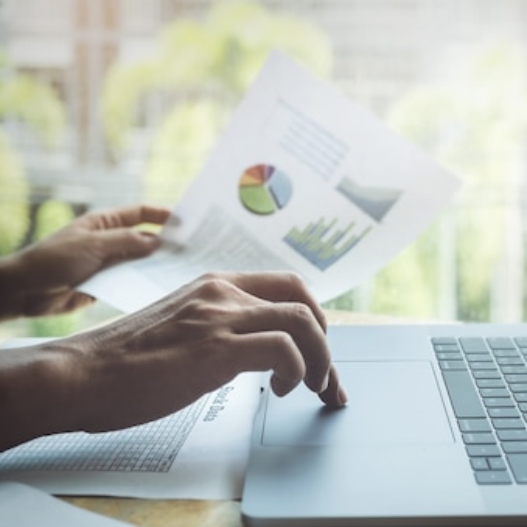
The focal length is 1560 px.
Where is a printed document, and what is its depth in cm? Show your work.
Location: (293, 196)
Edges: (81, 286), (417, 150)
Apparent size = sqrt((417 - 81)^2 + (286 - 150)^2) = 362 px
True size: about 31.3 cm
Distance from the camera = focal length * true size / apparent size = 1560 * 31.3 / 362 = 134.9 cm
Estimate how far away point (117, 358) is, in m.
0.958
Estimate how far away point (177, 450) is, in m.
0.969
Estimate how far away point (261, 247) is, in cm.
132.1
